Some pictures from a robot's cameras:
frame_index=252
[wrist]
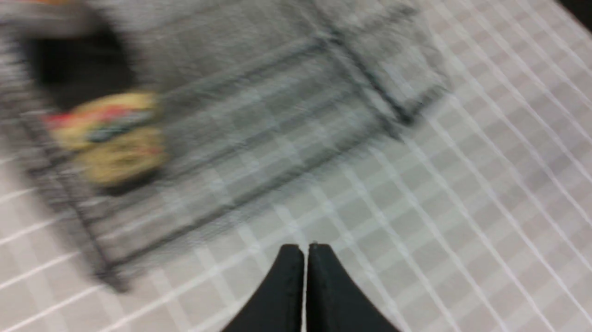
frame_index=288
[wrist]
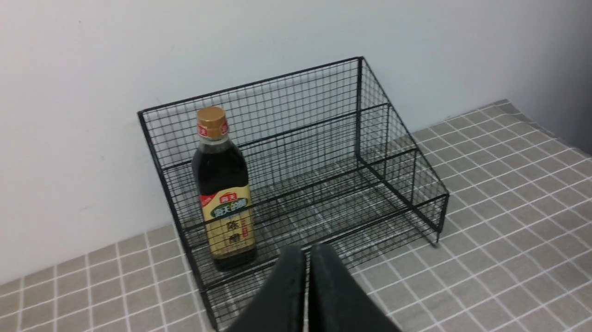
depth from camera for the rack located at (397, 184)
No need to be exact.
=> 29 inches
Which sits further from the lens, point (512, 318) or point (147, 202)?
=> Point (147, 202)
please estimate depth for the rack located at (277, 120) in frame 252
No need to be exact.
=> 18 inches
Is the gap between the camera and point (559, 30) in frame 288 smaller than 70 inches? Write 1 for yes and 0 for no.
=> 1
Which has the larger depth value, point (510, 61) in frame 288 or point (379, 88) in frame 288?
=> Point (510, 61) in frame 288
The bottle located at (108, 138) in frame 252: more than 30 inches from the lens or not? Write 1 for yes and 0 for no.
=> 0
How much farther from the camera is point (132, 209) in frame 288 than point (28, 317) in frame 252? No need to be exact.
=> 13 inches
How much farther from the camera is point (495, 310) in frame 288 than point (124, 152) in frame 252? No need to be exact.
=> 8 inches
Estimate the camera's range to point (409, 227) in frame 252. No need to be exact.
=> 17 inches
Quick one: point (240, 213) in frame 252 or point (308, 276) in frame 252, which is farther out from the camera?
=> Point (240, 213) in frame 252
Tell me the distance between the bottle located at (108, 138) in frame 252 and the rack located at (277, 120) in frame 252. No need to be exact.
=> 7 inches
